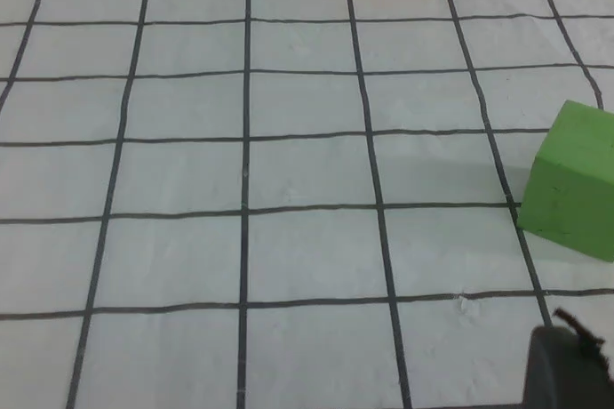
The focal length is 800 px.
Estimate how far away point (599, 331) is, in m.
0.279
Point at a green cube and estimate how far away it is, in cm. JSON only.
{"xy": [590, 180], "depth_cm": 27.7}
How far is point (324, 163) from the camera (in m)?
0.337
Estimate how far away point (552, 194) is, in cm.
28.8
